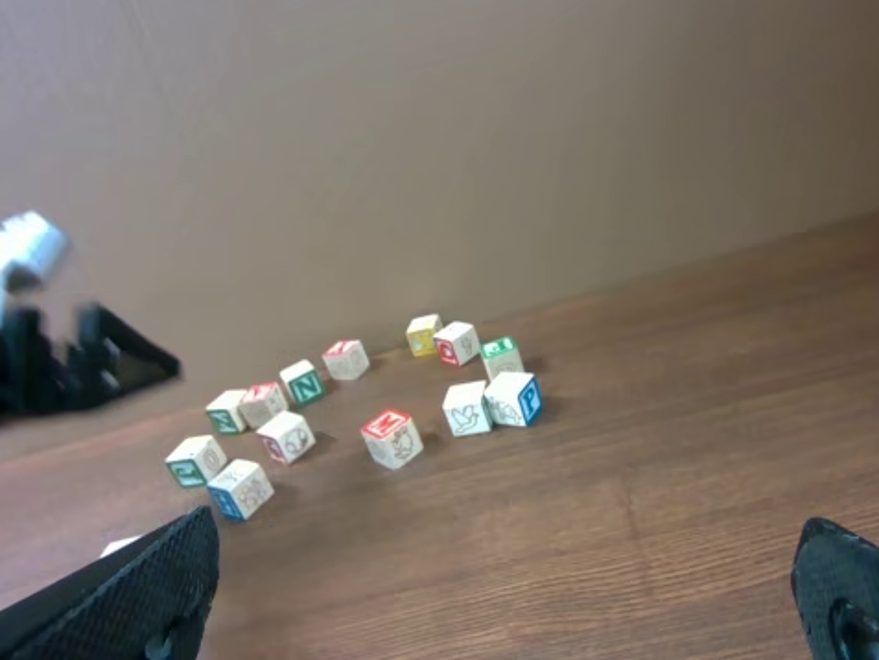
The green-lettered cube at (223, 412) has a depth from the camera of 22 inches.
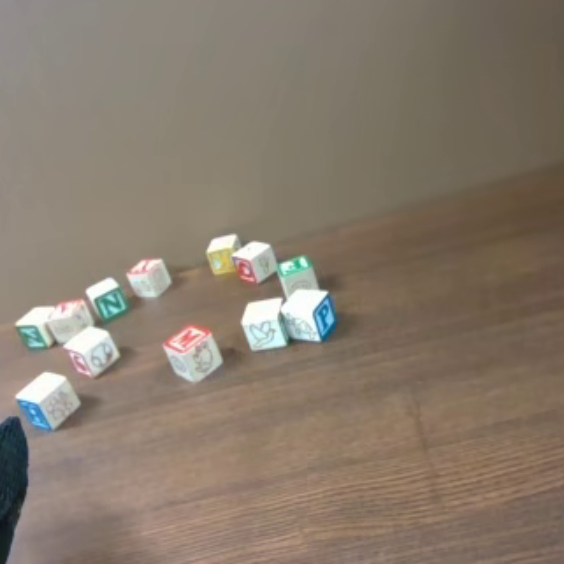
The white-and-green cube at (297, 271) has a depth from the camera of 20 inches.
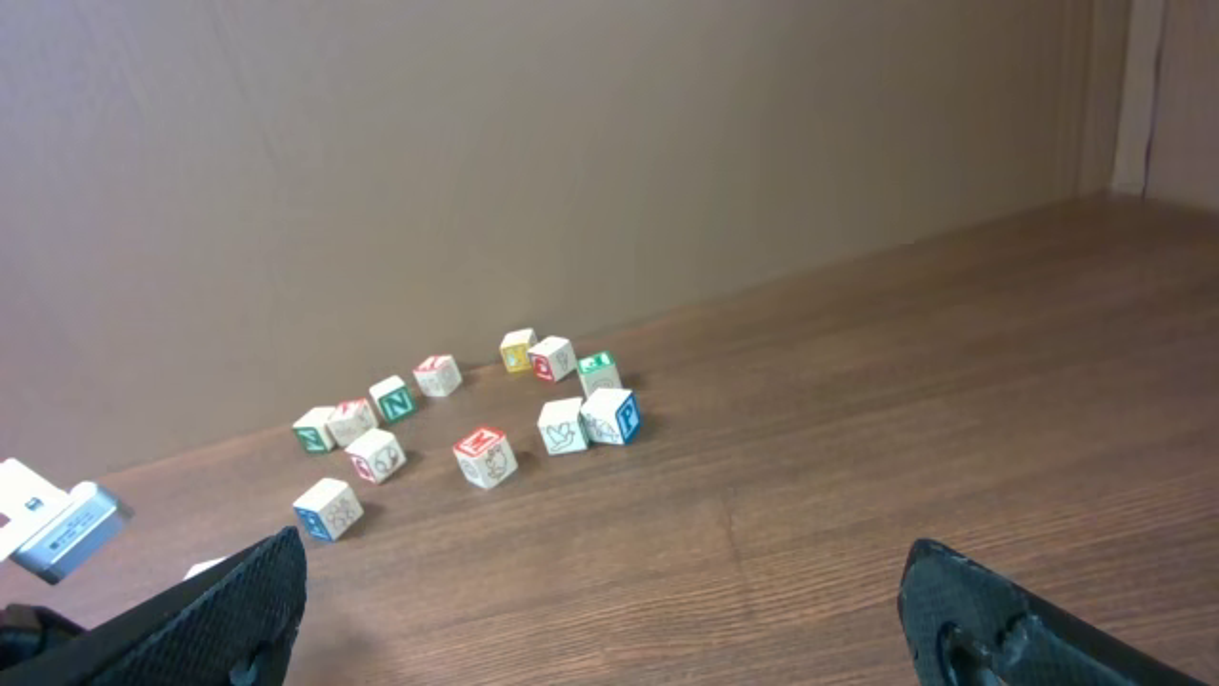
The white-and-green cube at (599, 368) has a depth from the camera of 20 inches.
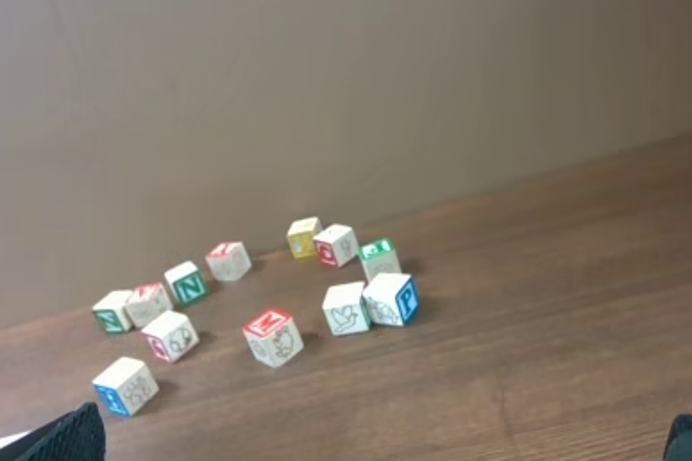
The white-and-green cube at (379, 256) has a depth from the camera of 20 inches.
